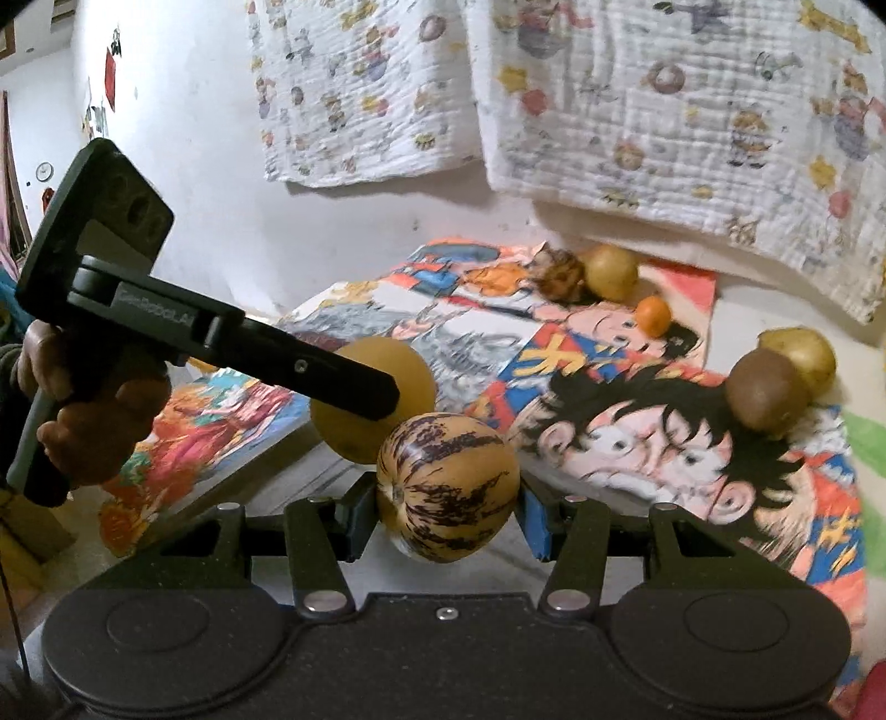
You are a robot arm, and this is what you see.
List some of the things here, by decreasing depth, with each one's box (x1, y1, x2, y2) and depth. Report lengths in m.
1. colorful anime poster: [385, 238, 715, 367]; 0.459 m
2. brown round fruit: [527, 243, 585, 304]; 0.370 m
3. brown round fruit: [582, 245, 638, 302]; 0.355 m
4. colorful anime poster: [277, 281, 540, 412]; 0.338 m
5. small orange fruit: [634, 296, 672, 338]; 0.309 m
6. colorful anime poster: [99, 369, 307, 557]; 0.302 m
7. colorful anime poster: [467, 326, 866, 699]; 0.234 m
8. brown round fruit: [725, 348, 811, 436]; 0.197 m

